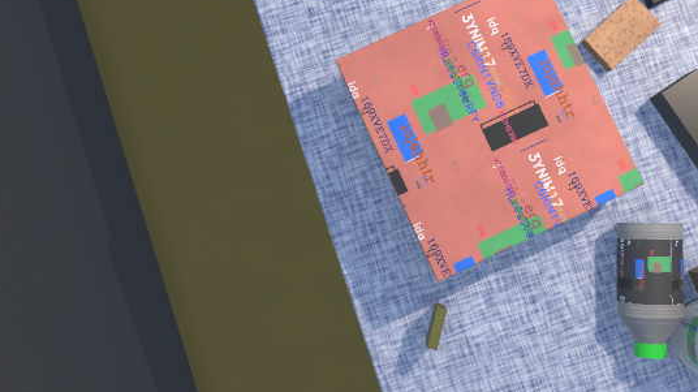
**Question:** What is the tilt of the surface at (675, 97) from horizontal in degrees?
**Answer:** About 1 degree.

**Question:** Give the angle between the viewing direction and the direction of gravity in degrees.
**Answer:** About 4 degrees.

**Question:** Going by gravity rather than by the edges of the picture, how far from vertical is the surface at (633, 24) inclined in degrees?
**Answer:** About 90 degrees.

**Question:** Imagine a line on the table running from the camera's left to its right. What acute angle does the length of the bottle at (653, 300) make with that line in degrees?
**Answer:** About 89 degrees.

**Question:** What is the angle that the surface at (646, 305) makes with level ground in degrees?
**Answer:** About 21 degrees.

